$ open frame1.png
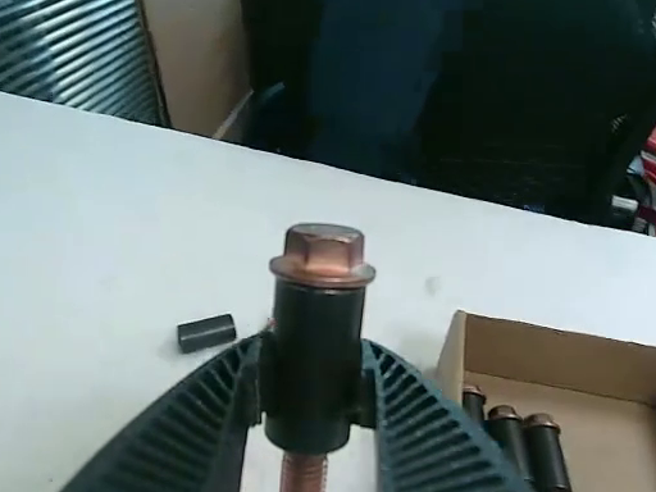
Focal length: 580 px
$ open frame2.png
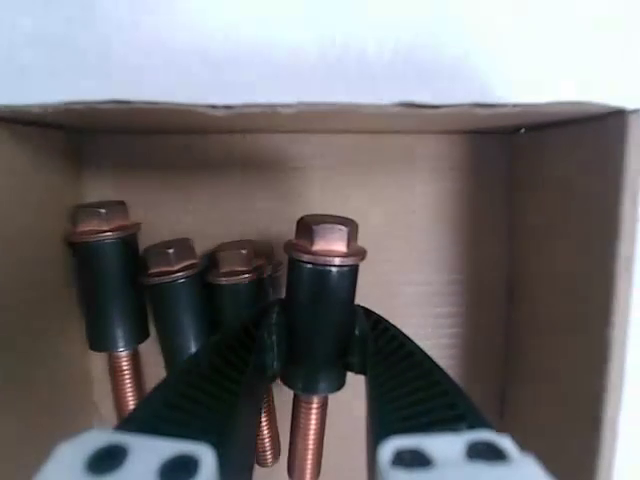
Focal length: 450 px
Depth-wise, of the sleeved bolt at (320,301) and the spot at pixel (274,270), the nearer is the sleeved bolt at (320,301).
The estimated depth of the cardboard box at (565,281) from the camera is 13.6 centimeters.
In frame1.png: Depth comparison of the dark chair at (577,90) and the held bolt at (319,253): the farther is the dark chair.
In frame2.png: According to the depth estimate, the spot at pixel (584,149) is 12.5 centimeters from the camera.
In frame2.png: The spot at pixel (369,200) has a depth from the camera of 15.2 centimeters.
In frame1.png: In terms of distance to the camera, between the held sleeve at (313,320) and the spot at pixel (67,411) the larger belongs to the spot at pixel (67,411).
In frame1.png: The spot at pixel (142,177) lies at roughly 52.7 centimeters from the camera.
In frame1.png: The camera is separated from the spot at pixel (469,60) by 71.6 centimeters.
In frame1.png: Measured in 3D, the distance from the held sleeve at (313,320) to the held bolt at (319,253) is 1.4 centimeters.
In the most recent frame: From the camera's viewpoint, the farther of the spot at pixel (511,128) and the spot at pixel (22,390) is the spot at pixel (511,128).
